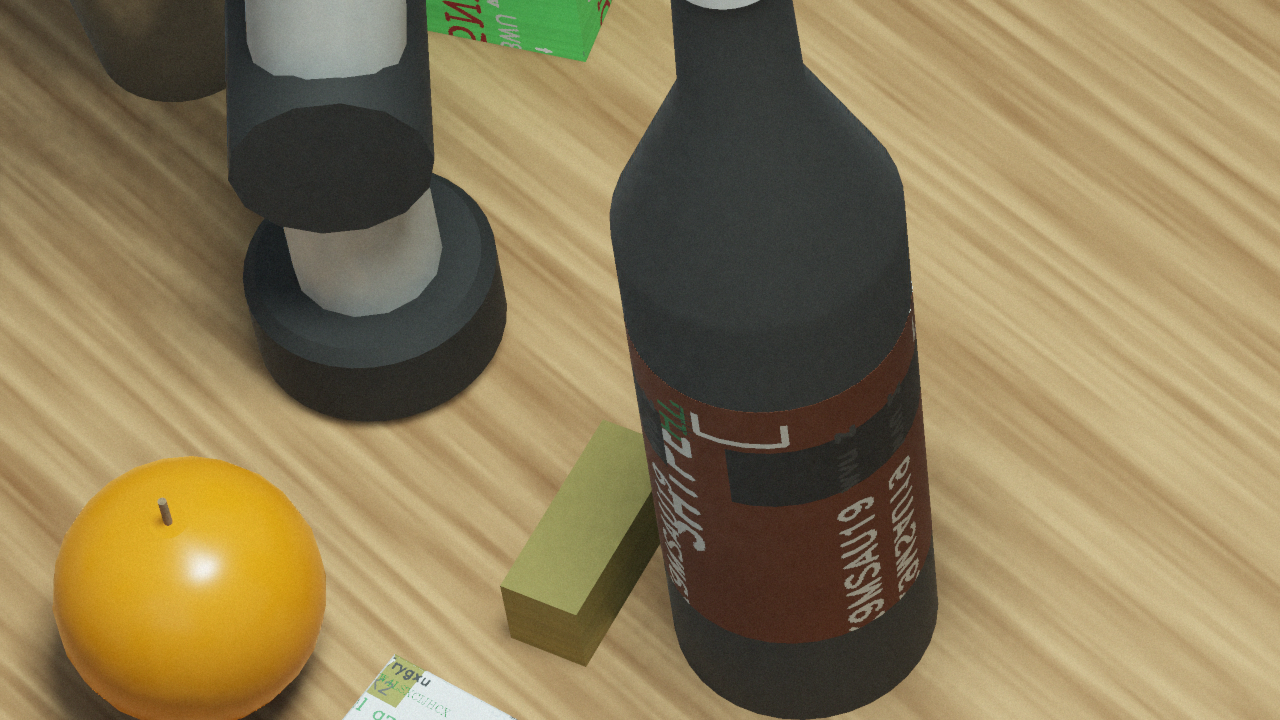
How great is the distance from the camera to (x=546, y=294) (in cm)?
149.0

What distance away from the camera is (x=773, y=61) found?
1.199 m

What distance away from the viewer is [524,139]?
1526 mm

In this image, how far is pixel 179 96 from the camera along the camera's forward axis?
5.070 ft

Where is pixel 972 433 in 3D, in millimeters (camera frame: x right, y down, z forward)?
(97, 21, 1446)

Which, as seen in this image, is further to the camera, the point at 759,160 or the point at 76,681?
the point at 76,681

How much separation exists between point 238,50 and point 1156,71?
0.993 ft

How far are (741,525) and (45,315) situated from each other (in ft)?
0.934

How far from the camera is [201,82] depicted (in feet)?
5.056

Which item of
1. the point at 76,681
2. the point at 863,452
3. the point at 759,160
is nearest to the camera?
the point at 759,160

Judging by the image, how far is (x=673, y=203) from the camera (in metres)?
1.235

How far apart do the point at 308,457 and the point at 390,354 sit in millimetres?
45

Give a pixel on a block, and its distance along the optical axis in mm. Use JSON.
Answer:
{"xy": [585, 550], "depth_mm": 1401}

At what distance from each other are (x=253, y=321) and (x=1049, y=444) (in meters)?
0.237

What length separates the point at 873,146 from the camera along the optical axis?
1.257 meters

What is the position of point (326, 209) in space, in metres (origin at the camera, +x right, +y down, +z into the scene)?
(-0.088, -0.042, 1.391)

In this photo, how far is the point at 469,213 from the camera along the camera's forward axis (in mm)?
1467

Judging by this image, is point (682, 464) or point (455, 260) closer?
point (682, 464)
